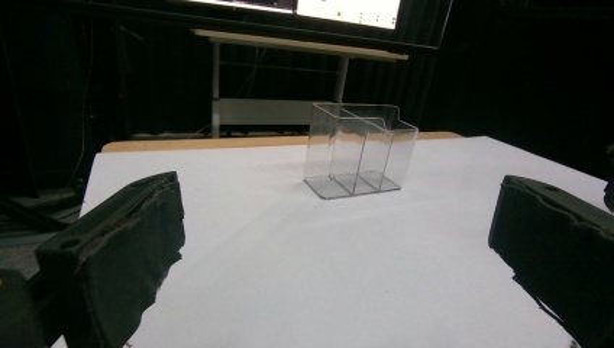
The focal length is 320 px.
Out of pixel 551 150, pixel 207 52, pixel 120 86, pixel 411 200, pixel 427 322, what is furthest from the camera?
pixel 207 52

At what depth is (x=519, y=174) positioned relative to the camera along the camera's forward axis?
545mm

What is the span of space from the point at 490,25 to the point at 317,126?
4.883 feet

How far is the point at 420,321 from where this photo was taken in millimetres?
232

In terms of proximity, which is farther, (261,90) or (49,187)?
(261,90)

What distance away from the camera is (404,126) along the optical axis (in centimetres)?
41.0

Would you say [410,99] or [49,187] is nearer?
[49,187]

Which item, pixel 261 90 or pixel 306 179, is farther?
pixel 261 90

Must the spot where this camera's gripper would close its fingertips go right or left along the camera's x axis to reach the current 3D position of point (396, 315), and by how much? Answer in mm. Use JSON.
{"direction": "right", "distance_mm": 57}

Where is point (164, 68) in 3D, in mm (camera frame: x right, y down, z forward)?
(-895, -662, 1962)

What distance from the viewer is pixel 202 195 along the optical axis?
0.351 m

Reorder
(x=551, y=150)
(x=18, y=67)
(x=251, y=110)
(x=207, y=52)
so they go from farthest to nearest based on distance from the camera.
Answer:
(x=207, y=52)
(x=251, y=110)
(x=551, y=150)
(x=18, y=67)

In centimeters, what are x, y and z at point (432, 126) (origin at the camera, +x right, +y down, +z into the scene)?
(66.3, -25.2, 166.3)

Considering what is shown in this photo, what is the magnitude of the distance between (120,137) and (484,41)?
5.825ft

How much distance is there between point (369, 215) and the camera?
36.0cm

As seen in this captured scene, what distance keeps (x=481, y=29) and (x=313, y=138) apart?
142.4 cm

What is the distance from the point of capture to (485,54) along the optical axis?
1.484 metres

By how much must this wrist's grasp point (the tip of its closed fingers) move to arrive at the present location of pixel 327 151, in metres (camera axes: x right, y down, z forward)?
(0.015, -0.034, 0.253)

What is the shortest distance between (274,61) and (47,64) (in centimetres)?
123.7

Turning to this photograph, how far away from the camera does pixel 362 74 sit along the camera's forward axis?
2.451m

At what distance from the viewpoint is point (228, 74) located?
200.2cm

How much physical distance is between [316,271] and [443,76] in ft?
5.126

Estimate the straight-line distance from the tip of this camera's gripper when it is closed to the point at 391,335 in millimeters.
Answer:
156

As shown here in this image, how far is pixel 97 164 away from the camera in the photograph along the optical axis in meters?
0.387

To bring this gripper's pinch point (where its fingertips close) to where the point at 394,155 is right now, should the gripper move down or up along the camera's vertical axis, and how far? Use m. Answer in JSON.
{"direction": "up", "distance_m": 0.031}

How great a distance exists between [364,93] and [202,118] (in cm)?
127.0

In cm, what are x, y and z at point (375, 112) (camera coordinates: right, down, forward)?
(9.1, -8.2, 41.7)
